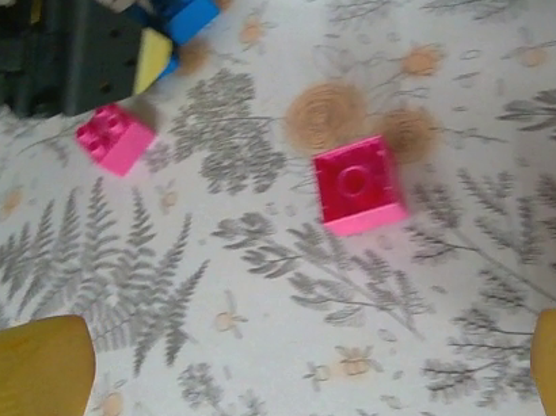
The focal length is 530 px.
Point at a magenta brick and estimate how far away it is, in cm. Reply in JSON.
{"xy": [114, 137], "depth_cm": 28.8}
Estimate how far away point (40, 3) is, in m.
0.24
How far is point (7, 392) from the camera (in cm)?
6.9
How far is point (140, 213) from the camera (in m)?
0.28
